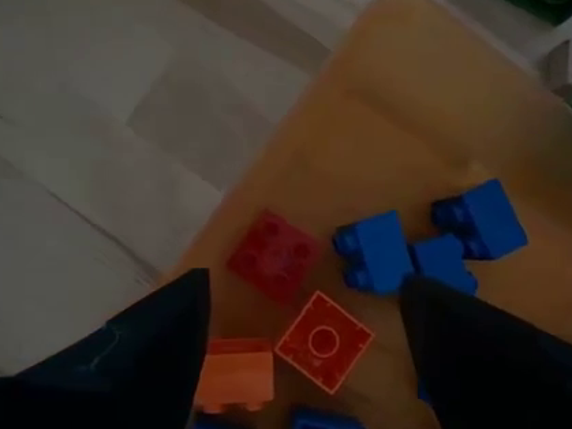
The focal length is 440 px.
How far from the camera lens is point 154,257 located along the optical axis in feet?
0.678

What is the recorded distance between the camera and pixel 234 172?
8.49 inches

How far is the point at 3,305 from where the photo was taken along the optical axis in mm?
195

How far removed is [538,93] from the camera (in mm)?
171

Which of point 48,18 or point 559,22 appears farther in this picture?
point 559,22

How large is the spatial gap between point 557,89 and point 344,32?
0.117 m

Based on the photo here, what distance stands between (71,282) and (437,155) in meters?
0.189

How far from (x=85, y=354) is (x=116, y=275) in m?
0.149

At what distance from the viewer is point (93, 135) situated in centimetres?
20.7

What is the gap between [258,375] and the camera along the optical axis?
177 millimetres

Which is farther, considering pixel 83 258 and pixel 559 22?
pixel 559 22

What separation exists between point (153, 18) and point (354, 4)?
10.4 centimetres

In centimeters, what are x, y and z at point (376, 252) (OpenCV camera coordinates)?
(3.7, 1.6, 18.7)

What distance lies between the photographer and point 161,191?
21.0 cm

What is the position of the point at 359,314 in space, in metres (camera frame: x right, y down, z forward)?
(0.035, 0.049, 0.217)

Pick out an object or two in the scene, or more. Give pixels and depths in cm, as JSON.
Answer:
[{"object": "red brick", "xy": [275, 254], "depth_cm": 19.1}, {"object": "orange tray", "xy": [470, 112], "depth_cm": 19.8}]

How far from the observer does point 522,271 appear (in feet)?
0.756

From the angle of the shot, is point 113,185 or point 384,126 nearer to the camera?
point 113,185
